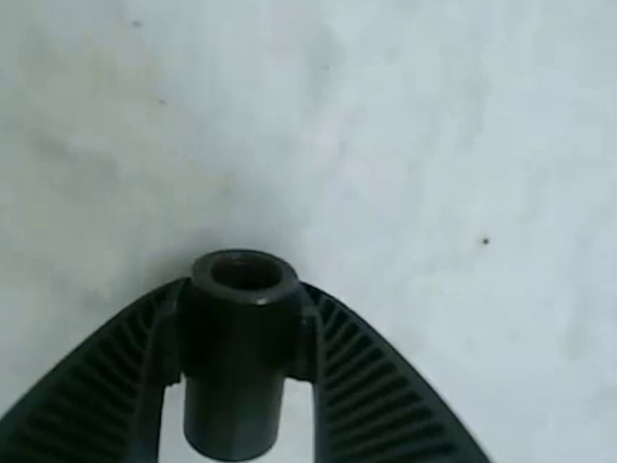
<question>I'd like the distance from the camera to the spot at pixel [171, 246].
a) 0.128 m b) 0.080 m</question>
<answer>a</answer>
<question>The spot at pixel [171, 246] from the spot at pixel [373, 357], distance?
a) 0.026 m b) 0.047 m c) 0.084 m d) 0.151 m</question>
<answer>b</answer>
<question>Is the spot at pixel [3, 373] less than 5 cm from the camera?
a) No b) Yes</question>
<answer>a</answer>
